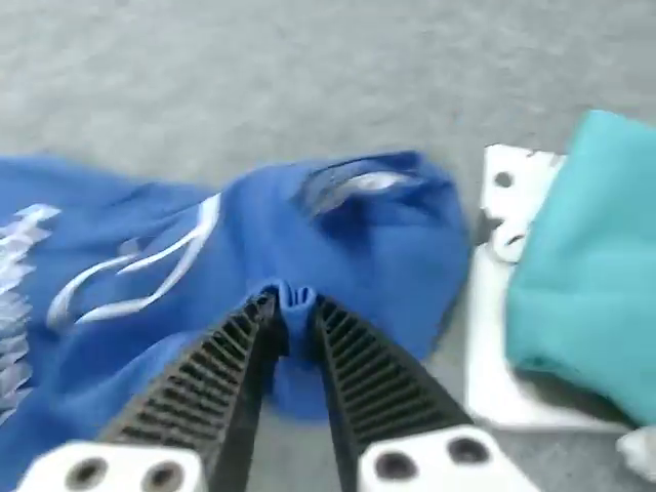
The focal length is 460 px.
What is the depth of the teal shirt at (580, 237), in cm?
23.4
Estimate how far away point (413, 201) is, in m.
0.24
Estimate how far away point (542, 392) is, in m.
0.22
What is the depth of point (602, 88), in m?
0.27
